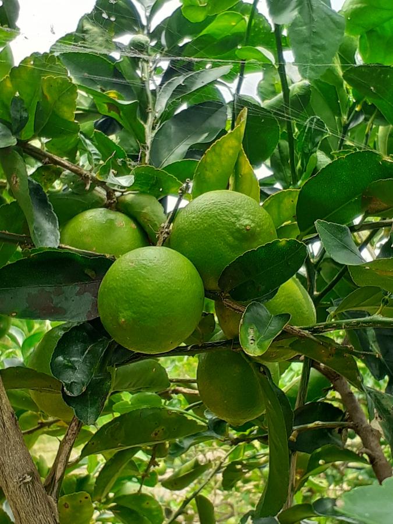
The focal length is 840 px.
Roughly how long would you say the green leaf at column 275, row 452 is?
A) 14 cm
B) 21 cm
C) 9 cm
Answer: C) 9 cm
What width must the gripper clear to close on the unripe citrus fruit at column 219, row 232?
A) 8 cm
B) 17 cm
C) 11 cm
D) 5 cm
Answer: D) 5 cm
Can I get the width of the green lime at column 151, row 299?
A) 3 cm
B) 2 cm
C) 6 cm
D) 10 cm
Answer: C) 6 cm
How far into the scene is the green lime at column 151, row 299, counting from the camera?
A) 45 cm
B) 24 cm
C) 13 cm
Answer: A) 45 cm
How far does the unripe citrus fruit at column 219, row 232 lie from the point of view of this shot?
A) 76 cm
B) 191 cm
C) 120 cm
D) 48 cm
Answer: D) 48 cm
